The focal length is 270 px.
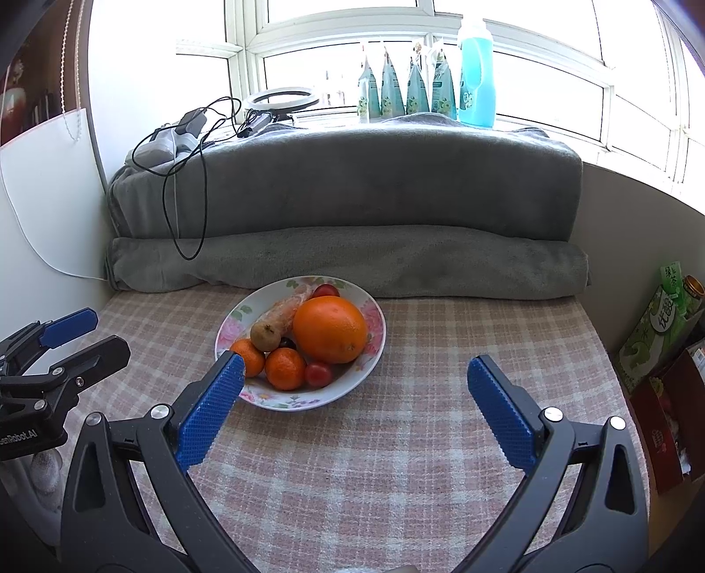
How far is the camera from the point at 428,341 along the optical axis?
0.283 metres

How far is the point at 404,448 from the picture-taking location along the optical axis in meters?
0.192

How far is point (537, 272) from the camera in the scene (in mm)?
292

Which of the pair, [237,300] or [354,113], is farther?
[354,113]

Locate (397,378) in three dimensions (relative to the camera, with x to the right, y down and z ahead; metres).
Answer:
(0.042, 0.098, 0.250)

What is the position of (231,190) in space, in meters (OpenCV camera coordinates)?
(-0.171, -0.123, 0.340)

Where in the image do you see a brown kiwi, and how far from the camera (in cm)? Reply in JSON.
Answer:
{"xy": [265, 336], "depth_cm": 22.6}

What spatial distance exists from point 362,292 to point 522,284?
0.670ft

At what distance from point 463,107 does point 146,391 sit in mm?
793

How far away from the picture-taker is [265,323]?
0.759 ft

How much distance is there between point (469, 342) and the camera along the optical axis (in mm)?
275

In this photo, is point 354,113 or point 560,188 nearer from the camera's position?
point 560,188

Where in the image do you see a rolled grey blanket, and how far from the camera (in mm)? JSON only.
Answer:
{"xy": [348, 260], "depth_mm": 341}

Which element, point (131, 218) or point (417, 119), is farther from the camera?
point (131, 218)

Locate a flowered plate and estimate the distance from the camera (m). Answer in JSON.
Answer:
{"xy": [375, 323], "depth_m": 0.272}

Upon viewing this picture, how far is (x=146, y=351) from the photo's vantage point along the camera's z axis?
0.285 meters

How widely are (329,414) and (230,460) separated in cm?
10.3

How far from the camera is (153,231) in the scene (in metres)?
0.403

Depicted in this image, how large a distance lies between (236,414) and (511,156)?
41.4cm

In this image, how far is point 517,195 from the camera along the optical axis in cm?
28.8
